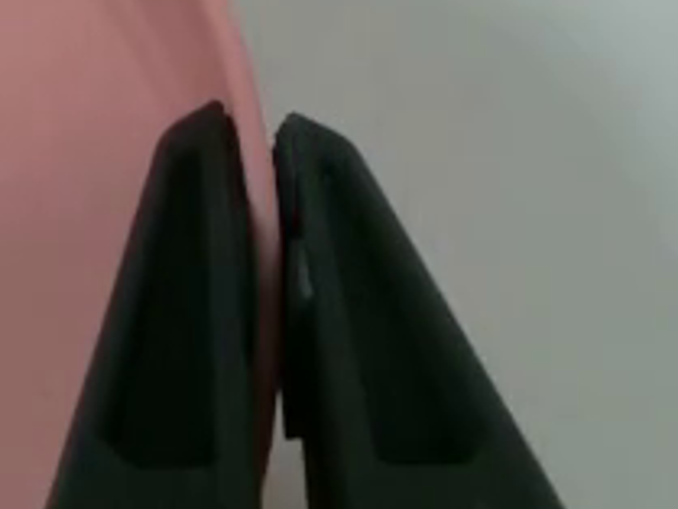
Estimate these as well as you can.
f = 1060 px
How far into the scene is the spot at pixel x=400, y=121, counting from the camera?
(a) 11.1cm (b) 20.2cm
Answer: b
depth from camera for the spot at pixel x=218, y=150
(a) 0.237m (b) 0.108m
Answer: b
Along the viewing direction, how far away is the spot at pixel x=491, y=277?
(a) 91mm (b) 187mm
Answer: b
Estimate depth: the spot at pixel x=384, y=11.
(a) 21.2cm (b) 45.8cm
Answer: a
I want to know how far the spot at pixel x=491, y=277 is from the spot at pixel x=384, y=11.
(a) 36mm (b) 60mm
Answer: b
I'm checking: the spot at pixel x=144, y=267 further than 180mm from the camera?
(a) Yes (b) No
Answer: b
